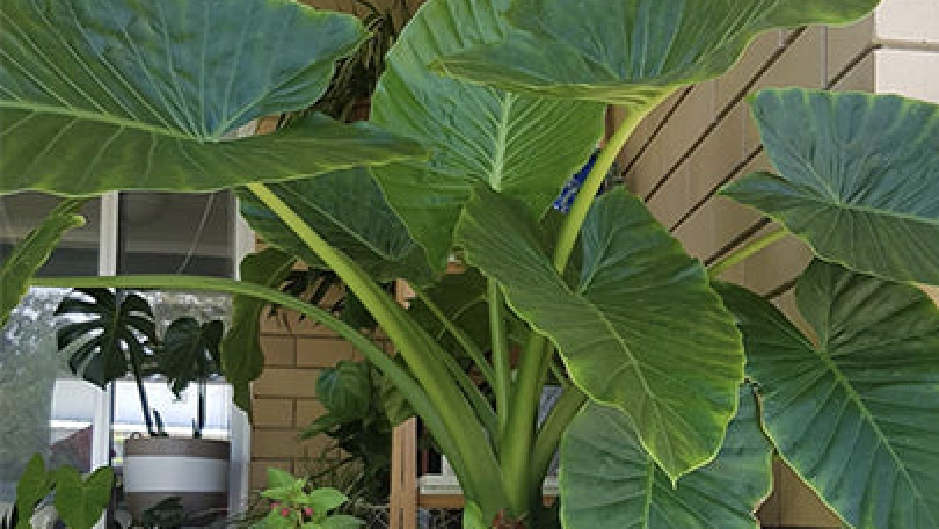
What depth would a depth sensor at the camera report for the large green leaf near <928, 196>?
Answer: 5.4 feet
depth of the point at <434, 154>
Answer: 5.7 feet
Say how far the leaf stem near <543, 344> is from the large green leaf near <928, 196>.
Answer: 1.4 feet
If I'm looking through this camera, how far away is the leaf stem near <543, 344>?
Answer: 6.0 feet
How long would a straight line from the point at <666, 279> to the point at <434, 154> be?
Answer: 1.0 feet
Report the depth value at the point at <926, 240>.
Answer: 5.4 feet
